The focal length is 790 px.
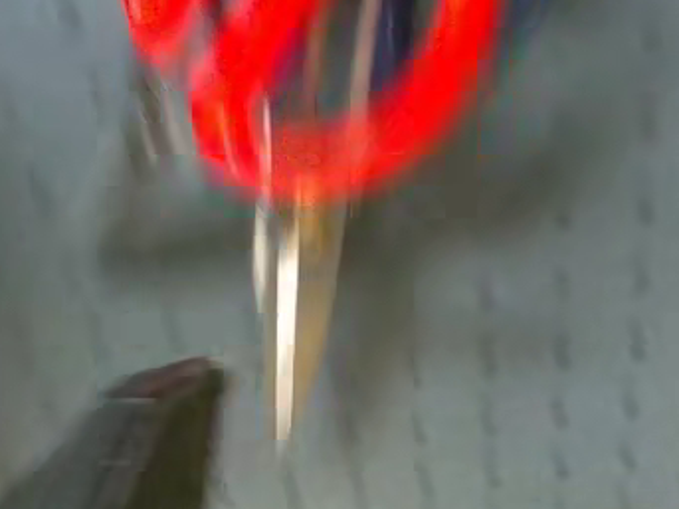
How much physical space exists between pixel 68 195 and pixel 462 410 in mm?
137

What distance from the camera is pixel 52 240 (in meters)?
0.233

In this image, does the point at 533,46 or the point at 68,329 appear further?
the point at 68,329

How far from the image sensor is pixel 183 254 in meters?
0.231

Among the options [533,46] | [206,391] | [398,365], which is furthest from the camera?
[398,365]

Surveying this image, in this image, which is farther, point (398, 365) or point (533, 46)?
point (398, 365)

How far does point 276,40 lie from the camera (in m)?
0.134

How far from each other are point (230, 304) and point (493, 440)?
100mm

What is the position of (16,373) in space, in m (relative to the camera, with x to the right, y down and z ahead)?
(-0.103, 0.038, 0.257)

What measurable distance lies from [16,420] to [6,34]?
0.128m

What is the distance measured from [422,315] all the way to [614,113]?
0.080 metres

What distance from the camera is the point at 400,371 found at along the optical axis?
247mm

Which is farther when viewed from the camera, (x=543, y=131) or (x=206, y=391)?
(x=543, y=131)

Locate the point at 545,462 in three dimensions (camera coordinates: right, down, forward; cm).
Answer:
(7.2, 7.3, 26.3)

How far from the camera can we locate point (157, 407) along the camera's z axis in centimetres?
8.2

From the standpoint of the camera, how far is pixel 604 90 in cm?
20.0

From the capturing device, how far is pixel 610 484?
26.7 cm

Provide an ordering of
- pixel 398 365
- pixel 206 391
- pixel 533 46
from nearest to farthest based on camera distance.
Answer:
pixel 206 391, pixel 533 46, pixel 398 365

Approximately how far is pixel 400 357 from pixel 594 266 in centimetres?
6.6

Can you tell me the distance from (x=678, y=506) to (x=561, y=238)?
0.124 m

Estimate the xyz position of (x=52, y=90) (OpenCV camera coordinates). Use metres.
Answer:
(-0.074, -0.042, 0.212)

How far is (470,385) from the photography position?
0.814 feet

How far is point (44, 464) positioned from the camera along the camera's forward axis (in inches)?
2.92
